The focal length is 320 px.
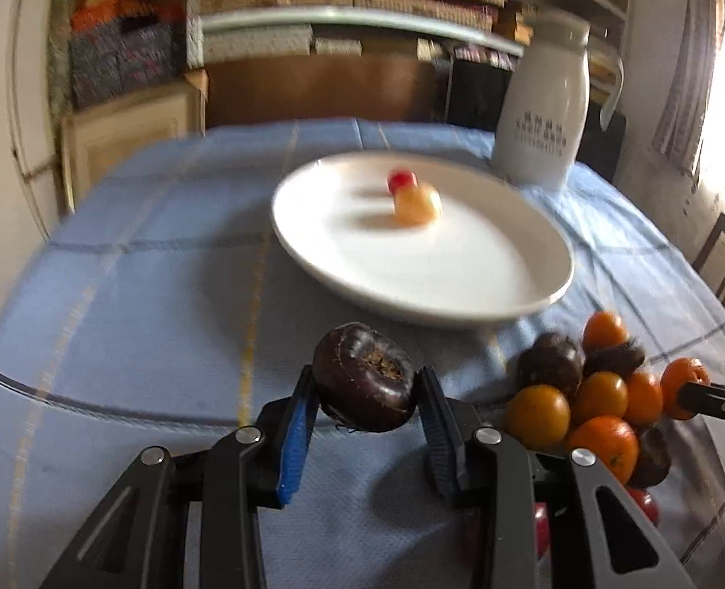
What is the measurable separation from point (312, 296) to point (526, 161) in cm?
39.7

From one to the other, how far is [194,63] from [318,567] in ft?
4.324

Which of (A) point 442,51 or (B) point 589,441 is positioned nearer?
(B) point 589,441

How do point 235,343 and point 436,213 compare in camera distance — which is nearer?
point 235,343

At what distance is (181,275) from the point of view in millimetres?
230

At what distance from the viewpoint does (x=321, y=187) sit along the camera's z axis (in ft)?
1.003

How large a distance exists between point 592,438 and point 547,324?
0.115 metres

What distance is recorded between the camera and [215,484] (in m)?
0.059

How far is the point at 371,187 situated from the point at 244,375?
0.803 feet

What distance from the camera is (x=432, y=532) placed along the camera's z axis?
0.384 ft

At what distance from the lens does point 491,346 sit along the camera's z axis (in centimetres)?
20.3

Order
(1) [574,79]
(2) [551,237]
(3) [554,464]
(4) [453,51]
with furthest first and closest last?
1. (4) [453,51]
2. (1) [574,79]
3. (2) [551,237]
4. (3) [554,464]

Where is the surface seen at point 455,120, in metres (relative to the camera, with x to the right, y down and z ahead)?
(0.351, -0.664, 1.067)

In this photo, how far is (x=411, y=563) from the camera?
0.105 m

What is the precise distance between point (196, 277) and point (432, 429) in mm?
213

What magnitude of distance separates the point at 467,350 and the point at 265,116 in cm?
110.5

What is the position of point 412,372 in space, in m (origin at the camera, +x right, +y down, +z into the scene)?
(0.019, 0.029, 0.118)

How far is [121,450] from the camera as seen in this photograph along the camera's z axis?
0.125m

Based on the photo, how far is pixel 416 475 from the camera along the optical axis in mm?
139

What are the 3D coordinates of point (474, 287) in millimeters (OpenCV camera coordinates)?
(85, -5, 235)

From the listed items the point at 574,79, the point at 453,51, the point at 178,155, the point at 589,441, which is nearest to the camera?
the point at 589,441

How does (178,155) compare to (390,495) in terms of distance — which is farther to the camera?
(178,155)

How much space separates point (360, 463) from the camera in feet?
0.469
